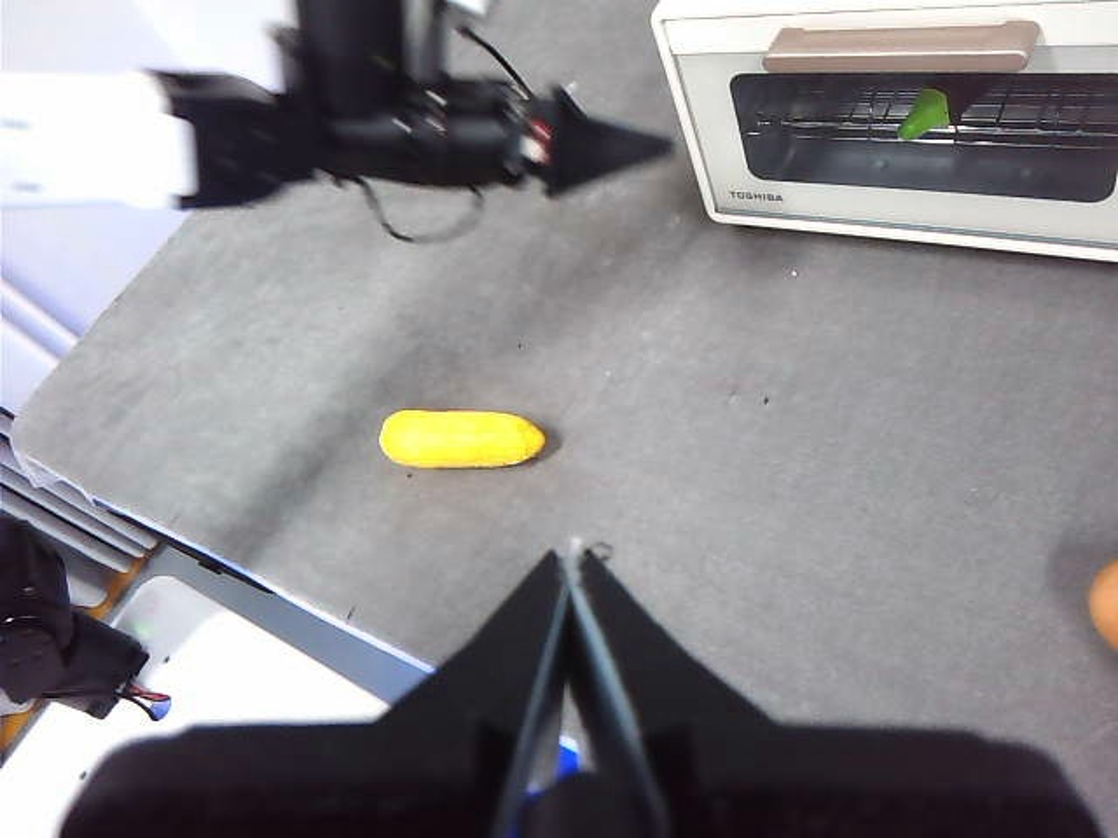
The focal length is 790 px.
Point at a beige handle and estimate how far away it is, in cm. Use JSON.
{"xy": [937, 48], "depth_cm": 39.4}
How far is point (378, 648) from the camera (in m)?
0.55
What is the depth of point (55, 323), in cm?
147.2
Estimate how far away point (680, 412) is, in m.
0.56
